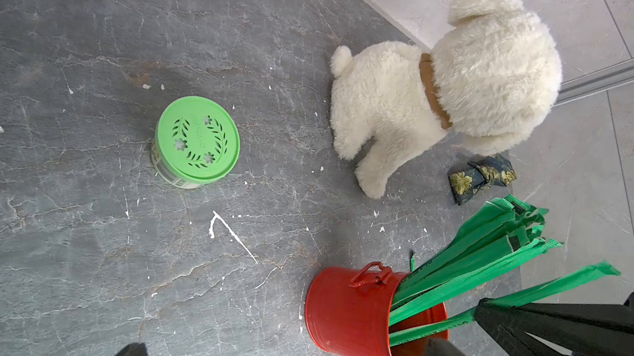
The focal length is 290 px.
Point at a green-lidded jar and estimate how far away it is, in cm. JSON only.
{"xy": [194, 156], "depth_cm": 23.1}
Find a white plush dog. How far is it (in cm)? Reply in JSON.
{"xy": [490, 72], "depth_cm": 27.1}
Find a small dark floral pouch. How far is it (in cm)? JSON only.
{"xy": [492, 172], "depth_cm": 58.0}
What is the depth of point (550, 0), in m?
0.50
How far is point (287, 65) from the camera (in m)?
0.36
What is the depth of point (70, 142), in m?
0.23
